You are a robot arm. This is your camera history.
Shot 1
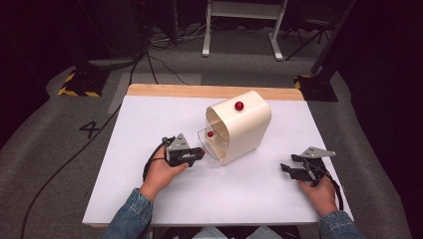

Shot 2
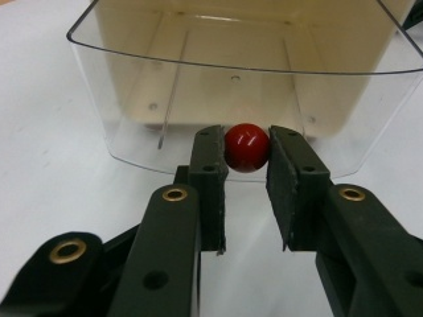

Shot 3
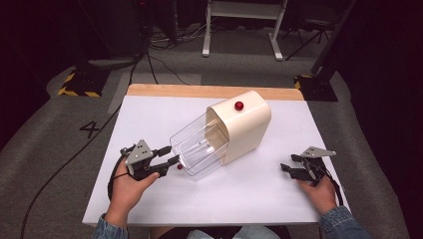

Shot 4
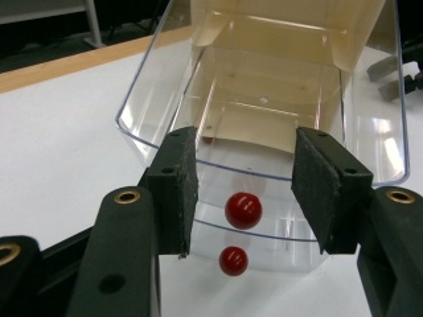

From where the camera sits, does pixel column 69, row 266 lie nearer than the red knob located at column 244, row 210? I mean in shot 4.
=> Yep.
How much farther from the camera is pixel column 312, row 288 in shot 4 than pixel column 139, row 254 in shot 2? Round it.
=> 14 centimetres.
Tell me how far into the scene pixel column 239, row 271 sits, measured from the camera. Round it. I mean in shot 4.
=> 16 centimetres.
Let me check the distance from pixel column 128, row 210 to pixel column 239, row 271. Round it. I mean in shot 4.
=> 11 centimetres.
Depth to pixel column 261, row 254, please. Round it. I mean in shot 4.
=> 21 centimetres.
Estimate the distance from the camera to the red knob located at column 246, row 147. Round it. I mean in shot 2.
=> 10 centimetres.
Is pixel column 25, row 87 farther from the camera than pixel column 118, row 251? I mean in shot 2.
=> Yep.
